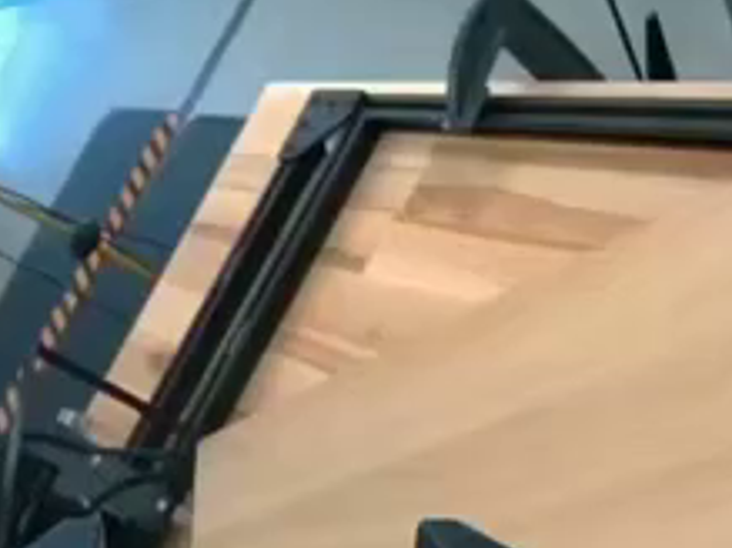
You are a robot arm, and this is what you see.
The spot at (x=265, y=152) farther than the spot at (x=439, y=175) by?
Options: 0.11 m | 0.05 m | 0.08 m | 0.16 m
0.16 m
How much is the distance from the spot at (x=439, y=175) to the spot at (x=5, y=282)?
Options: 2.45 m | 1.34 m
2.45 m
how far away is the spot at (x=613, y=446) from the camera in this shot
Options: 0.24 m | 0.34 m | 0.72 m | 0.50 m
0.50 m
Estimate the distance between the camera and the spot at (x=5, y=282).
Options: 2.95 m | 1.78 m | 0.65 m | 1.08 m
2.95 m
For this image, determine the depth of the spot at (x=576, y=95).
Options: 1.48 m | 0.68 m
0.68 m
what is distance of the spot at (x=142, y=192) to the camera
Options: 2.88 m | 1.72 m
2.88 m
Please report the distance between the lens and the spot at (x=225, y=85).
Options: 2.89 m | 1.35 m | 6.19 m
2.89 m
